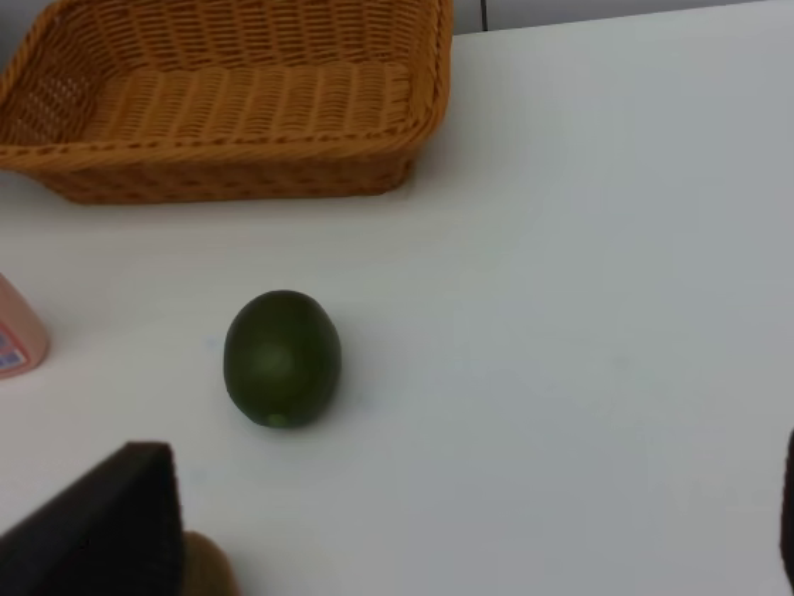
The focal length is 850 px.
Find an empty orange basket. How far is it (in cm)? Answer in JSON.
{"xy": [228, 91], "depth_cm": 64.2}
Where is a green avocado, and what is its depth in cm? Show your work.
Pixel: (281, 356)
Edges: (282, 291), (282, 427)
Size in pixels = 427 − 291 = 136 px
Real size ≈ 7.0 cm
Distance = focal length × real size / size in pixels = 850 × 7.0 / 136 = 43.8 cm
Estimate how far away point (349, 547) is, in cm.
39.1
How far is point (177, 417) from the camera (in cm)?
44.9
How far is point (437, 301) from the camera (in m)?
0.487
